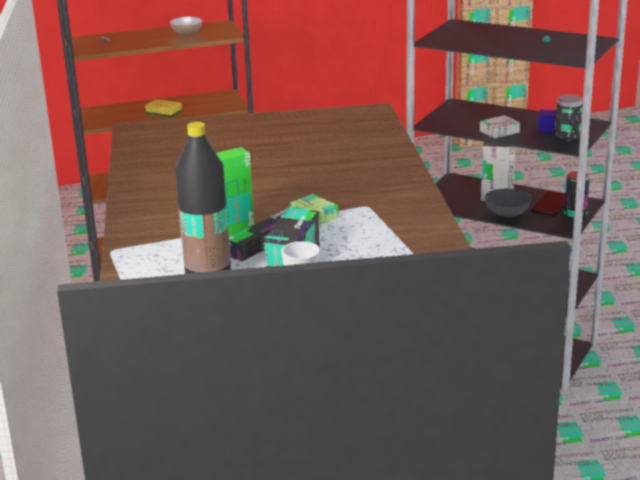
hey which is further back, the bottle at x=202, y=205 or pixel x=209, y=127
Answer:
pixel x=209, y=127
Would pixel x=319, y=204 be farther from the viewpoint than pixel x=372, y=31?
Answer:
nope
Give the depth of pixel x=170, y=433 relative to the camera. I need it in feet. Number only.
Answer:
5.8
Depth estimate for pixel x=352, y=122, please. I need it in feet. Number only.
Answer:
9.6
